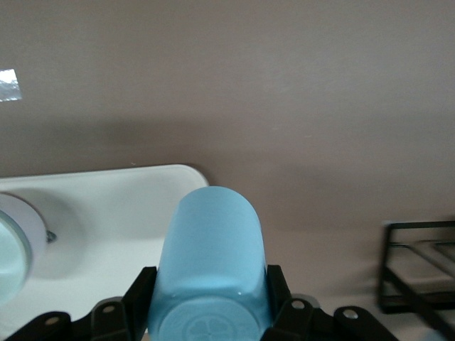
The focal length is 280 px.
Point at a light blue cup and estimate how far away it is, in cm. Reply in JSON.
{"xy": [210, 298], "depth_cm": 11.4}
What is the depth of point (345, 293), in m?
0.368
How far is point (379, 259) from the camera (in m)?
0.357
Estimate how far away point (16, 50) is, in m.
0.272
